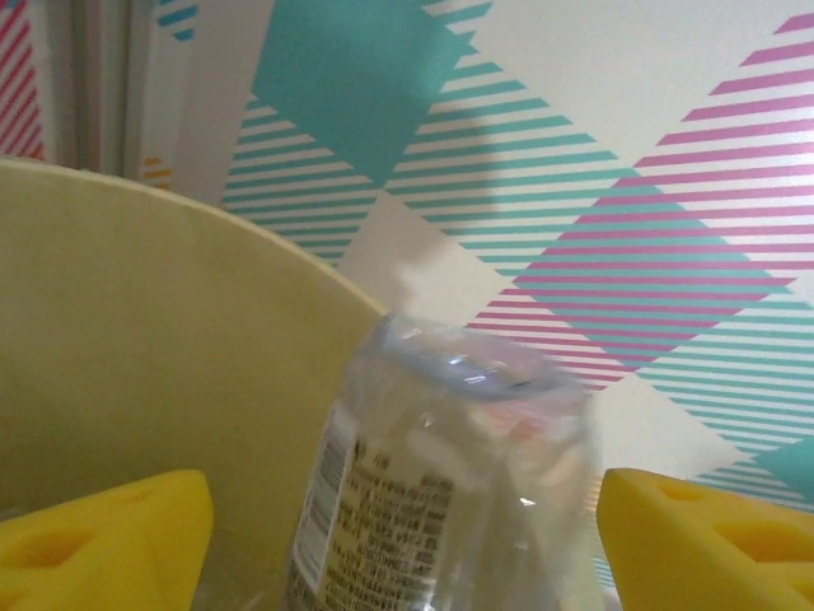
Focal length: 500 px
**Question:** Distance from the end of the fingers to the bin seen at (173, 337), please.
**Answer:** 136mm

